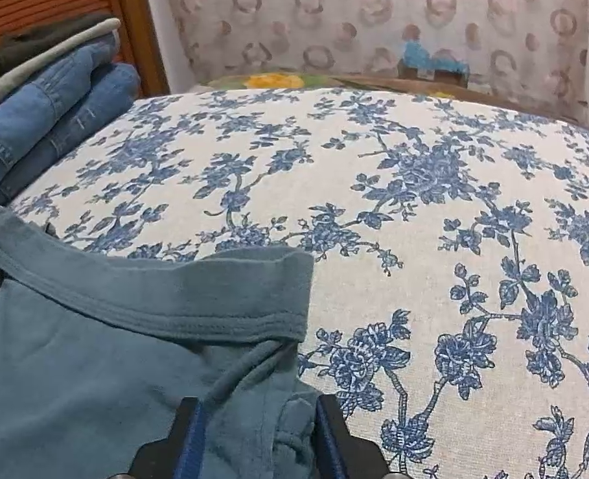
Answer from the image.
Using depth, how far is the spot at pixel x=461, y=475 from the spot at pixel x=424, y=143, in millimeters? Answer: About 223 millimeters
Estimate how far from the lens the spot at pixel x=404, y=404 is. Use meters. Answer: About 0.121 meters
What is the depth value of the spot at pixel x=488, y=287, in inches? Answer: About 6.3 inches
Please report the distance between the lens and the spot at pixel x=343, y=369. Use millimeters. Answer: About 133 millimeters
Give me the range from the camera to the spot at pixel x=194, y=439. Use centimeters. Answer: About 8.8 centimeters
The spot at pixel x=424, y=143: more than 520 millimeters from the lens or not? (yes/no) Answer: No
